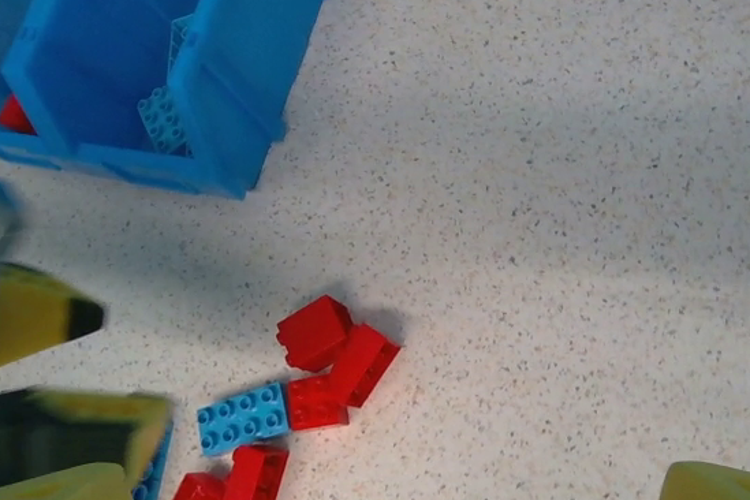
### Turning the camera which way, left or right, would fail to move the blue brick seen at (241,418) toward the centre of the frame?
Right

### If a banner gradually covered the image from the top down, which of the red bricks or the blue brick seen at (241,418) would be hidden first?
The red bricks

